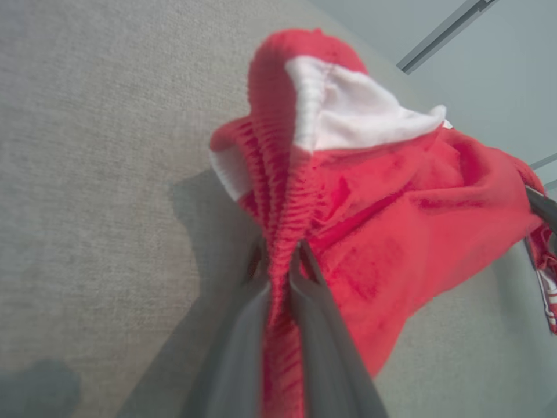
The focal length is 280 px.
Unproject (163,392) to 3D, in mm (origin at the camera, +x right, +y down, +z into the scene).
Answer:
(-39, 63, 94)

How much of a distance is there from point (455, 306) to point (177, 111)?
0.240 m

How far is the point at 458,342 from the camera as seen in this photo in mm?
208

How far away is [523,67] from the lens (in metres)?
0.812

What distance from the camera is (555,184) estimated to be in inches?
46.05

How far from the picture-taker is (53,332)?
3.29 inches

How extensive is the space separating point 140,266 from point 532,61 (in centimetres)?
113.8

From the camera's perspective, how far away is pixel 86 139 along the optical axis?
0.110m

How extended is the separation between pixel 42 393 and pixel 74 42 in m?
0.134

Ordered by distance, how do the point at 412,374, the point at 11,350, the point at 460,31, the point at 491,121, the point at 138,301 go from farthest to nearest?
the point at 491,121, the point at 460,31, the point at 412,374, the point at 138,301, the point at 11,350

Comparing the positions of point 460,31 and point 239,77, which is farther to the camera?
point 460,31

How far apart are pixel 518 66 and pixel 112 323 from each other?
44.69 inches

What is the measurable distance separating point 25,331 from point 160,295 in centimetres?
3.9

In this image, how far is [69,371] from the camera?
8.3 centimetres

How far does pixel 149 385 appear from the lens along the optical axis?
3.65 inches

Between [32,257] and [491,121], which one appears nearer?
[32,257]

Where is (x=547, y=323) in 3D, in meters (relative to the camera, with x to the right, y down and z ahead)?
(0.363, 0.153, 0.357)

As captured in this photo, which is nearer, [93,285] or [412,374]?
[93,285]

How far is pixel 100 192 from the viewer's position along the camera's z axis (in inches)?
4.15

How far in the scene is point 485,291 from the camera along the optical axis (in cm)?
26.2

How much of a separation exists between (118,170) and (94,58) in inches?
2.17

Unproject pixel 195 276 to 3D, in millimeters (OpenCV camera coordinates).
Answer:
(-33, 27, 114)

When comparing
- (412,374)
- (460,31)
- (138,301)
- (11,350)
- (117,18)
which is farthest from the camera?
(460,31)
